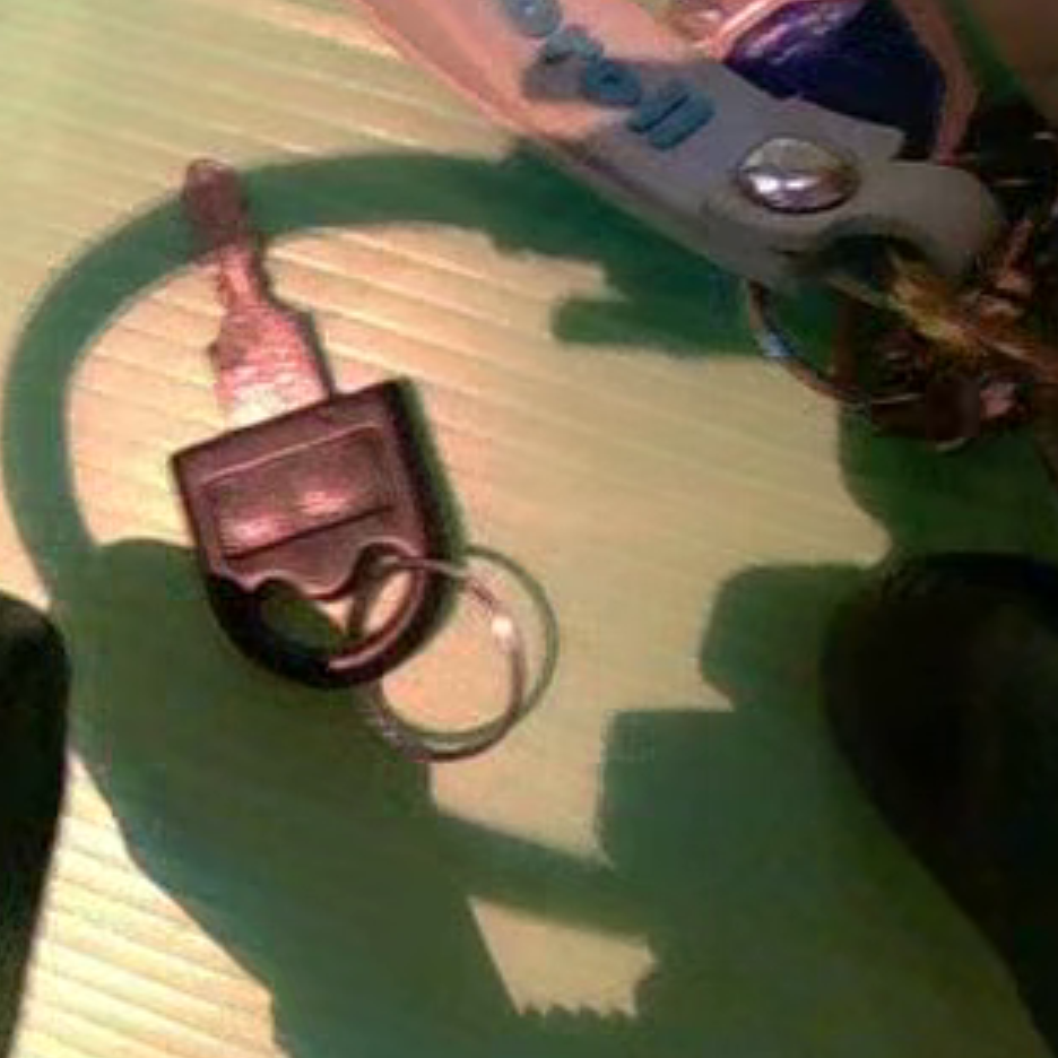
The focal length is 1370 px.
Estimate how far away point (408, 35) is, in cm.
10.4
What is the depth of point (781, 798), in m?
0.111
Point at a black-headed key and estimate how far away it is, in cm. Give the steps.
Pixel: (310, 496)
Edges: (214, 165), (363, 684)
Size in the image = √((363 - 214)² + (684 - 165)²) = 540 px
Physical size ≈ 4.5 cm
Distance = focal length · physical size / size in the image = 1370 · 4.5 / 540 = 11.4 cm
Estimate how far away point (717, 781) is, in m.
0.112
